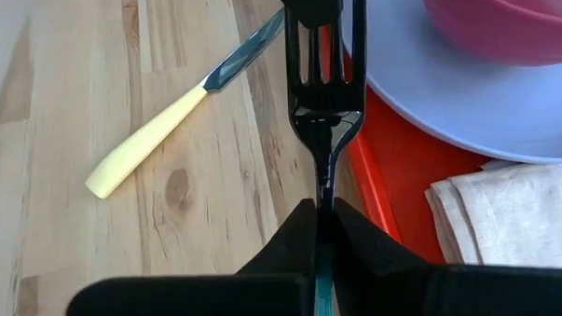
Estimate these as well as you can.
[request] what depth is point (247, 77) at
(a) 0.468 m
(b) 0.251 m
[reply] (b)
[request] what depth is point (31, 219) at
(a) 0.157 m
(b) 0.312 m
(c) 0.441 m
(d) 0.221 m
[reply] (d)
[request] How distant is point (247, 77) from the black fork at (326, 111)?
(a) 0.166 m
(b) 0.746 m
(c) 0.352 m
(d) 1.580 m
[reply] (a)
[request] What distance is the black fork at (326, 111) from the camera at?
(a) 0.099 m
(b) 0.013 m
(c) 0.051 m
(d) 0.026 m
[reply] (a)
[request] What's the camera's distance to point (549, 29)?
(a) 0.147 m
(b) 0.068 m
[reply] (a)
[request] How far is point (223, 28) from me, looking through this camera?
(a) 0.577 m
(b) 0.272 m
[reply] (b)
